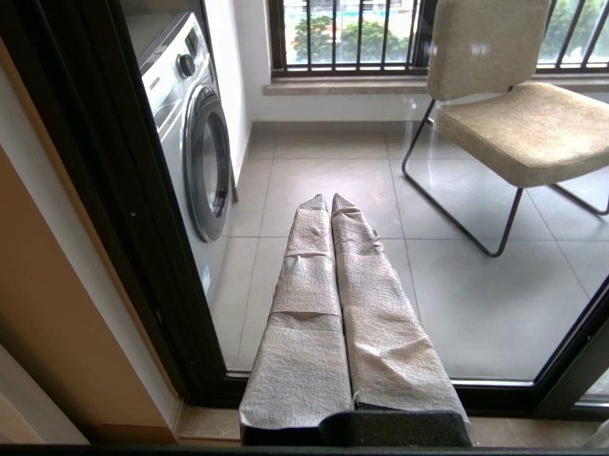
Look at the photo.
**how far away is the spot at pixel column 119, row 368 from the camera in this shot**
In this image, the depth of the spot at pixel column 119, row 368 is roughly 85.3 centimeters.

**how far away is the spot at pixel column 19, row 31 from the camera in this shot**
In this image, the depth of the spot at pixel column 19, row 31 is roughly 50.7 centimeters.

**how far away is the spot at pixel column 517, row 430 from the camera in this shot**
In this image, the depth of the spot at pixel column 517, row 430 is roughly 109.0 centimeters.

